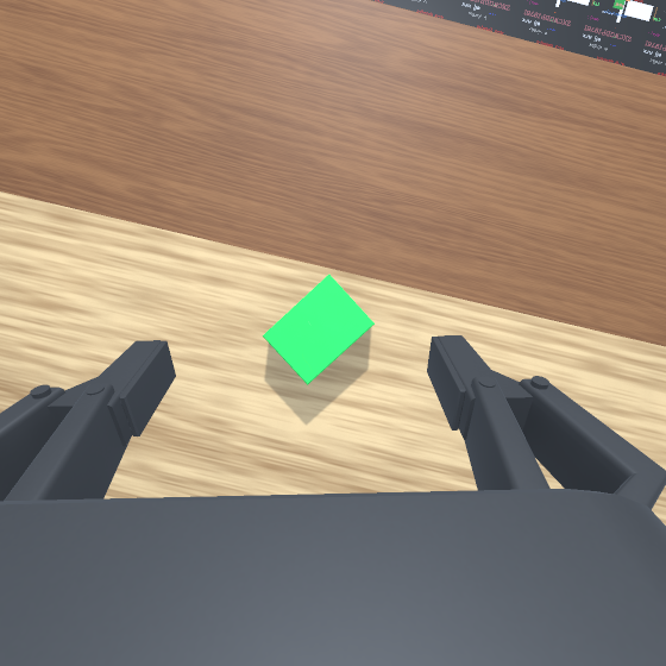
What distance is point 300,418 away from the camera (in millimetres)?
273

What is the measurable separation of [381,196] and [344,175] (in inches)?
1.20

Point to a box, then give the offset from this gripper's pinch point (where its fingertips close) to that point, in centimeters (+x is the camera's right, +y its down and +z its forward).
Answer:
[318, 330], offset (0.2, -1.1, 10.7)

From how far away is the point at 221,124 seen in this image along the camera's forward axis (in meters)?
0.264

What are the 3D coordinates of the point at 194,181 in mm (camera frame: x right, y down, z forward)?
(-100, -110, 267)

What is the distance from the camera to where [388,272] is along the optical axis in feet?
0.874

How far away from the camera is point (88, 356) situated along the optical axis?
10.80 inches

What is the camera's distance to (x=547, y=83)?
0.258 m

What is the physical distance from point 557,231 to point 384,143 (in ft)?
0.451

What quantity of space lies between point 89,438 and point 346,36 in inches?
11.69

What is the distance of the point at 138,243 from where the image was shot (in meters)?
0.269

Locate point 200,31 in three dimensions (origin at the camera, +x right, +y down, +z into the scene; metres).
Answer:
(-0.094, -0.214, 0.262)

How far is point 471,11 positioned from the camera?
1.136 m

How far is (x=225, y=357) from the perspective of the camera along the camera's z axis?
0.892 feet

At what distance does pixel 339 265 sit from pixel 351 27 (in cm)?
16.6
